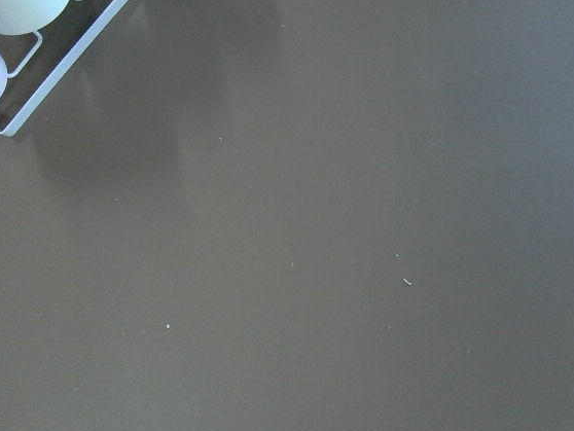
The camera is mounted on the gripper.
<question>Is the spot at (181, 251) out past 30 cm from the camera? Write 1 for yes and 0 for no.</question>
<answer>1</answer>
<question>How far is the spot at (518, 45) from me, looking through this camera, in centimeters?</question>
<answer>approximately 40.7 cm</answer>
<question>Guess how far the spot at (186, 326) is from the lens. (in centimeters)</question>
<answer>approximately 40.9 cm</answer>
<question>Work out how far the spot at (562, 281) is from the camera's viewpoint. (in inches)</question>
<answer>approximately 15.9 in</answer>
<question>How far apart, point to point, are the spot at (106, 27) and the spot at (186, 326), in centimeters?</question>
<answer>approximately 26.6 cm</answer>
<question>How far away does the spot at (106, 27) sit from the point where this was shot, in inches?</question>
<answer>approximately 16.2 in</answer>
